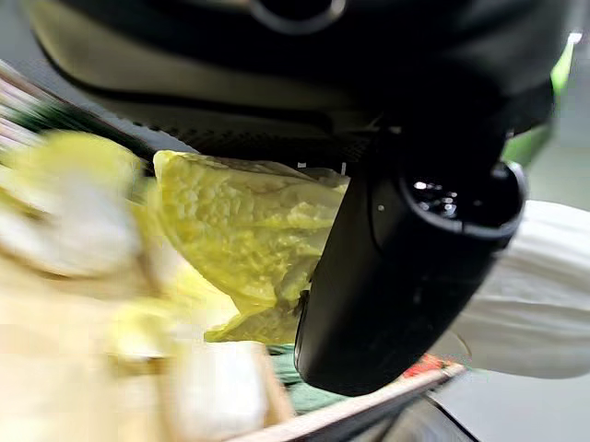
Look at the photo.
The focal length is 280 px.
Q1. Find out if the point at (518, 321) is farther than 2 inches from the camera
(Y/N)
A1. Y.

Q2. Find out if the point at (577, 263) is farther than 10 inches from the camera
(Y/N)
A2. N.

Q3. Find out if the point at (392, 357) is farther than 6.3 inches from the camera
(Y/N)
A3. N.

